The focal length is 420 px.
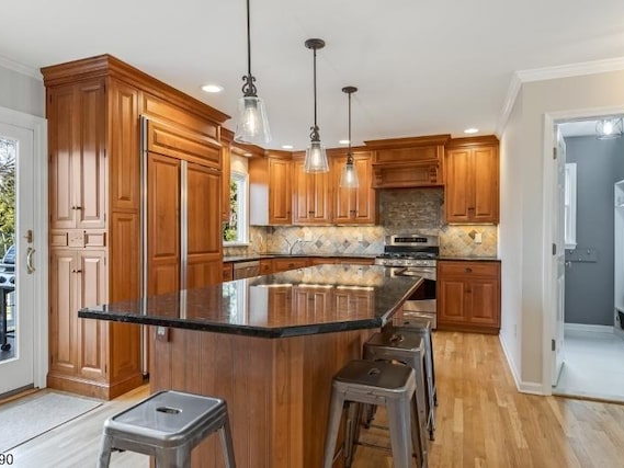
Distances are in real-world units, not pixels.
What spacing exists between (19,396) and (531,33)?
419cm

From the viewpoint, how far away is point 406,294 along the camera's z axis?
2032 mm

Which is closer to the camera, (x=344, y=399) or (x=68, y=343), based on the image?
(x=344, y=399)

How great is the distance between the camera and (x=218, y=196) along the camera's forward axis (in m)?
4.12

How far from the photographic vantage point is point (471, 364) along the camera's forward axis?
3859 mm

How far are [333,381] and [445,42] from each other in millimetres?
2226

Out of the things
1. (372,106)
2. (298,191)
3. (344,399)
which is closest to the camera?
(344,399)

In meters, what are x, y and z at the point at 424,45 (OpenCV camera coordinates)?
(0.74, -1.23, 2.76)

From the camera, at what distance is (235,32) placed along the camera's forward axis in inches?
101

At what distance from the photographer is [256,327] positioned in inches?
50.4

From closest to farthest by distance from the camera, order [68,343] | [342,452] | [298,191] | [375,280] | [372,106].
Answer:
1. [342,452]
2. [375,280]
3. [68,343]
4. [372,106]
5. [298,191]

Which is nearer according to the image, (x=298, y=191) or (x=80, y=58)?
(x=80, y=58)

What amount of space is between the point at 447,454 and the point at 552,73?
2.74 metres

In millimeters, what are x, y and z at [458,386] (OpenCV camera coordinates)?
(1140, 1183, 3286)

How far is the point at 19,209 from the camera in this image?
301cm

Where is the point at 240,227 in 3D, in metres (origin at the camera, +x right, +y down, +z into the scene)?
(-1.05, -0.10, 6.18)

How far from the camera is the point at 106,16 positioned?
2.37m

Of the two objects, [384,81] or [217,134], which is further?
[217,134]

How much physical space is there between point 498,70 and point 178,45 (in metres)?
2.32

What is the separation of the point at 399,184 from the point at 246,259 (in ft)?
7.37

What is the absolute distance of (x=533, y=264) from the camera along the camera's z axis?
3.22 metres

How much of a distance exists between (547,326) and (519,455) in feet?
3.99

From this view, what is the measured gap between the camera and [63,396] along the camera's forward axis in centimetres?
299
